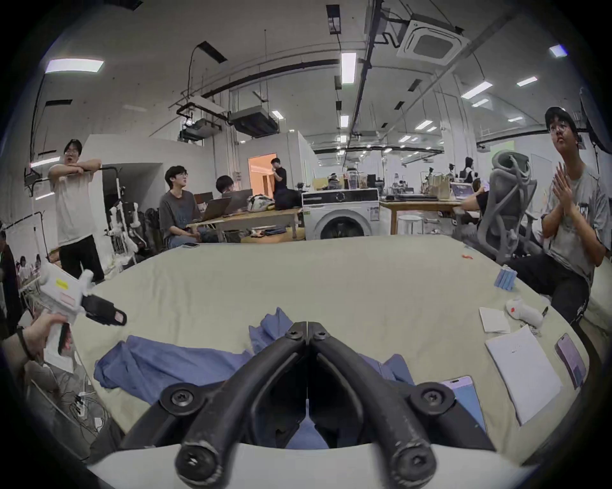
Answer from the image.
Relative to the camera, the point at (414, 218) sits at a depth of 6.8 feet.
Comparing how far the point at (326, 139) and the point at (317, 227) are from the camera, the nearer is the point at (317, 227).
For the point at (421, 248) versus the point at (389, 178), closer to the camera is the point at (421, 248).
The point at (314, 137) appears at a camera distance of 24.4 feet.
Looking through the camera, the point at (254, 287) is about 1.9 feet away.
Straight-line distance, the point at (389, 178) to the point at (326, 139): 10.9 feet.
